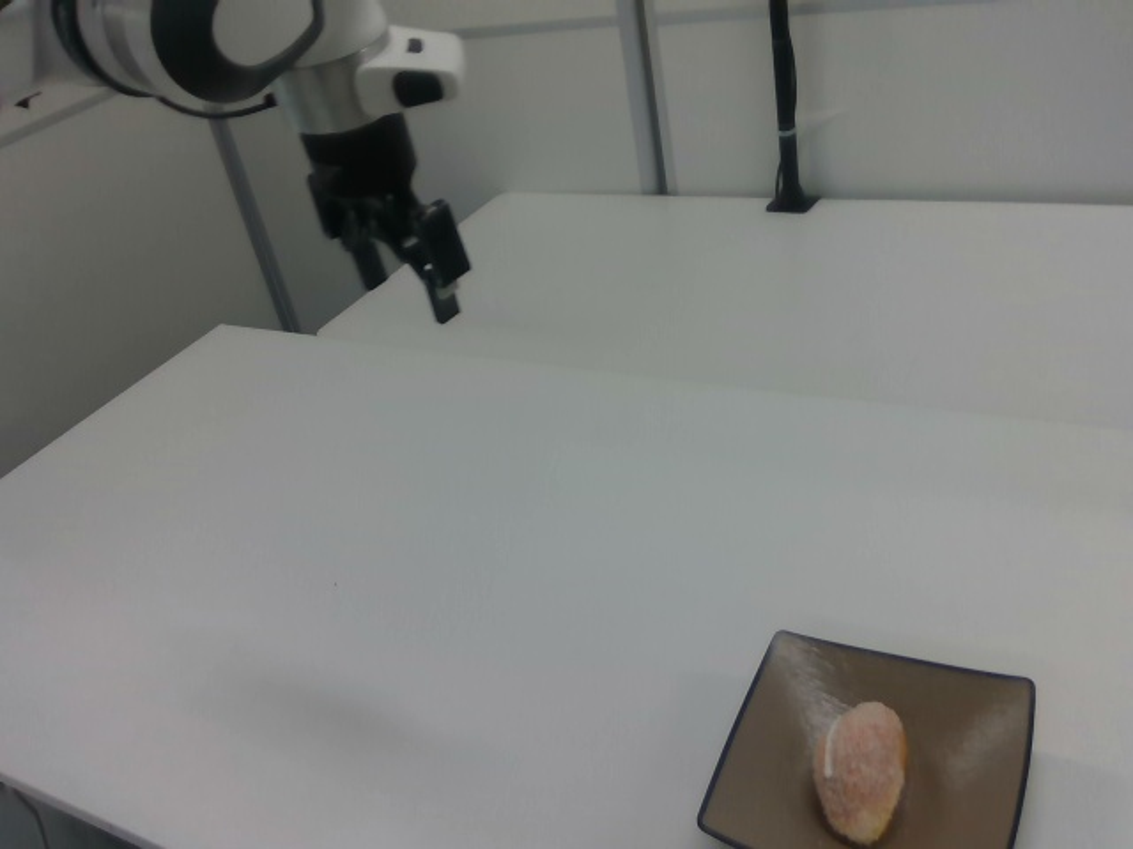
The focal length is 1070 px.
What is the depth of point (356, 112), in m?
0.719
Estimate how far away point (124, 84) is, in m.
0.654
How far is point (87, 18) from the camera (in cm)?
62.5
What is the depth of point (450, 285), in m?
0.817
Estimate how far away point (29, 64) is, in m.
0.647
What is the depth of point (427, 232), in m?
0.764
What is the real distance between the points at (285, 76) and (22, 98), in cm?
15.8
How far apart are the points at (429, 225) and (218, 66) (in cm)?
19.2
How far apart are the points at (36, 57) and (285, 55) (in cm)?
15.3
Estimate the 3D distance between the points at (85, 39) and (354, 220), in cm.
22.7
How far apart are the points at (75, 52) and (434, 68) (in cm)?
21.9
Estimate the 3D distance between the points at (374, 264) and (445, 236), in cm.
12.9
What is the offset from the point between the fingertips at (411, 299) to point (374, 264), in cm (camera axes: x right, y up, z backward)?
-3.3, 3.1, -1.5
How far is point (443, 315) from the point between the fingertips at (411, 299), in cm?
5.0
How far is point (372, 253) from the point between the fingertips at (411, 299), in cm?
5.2
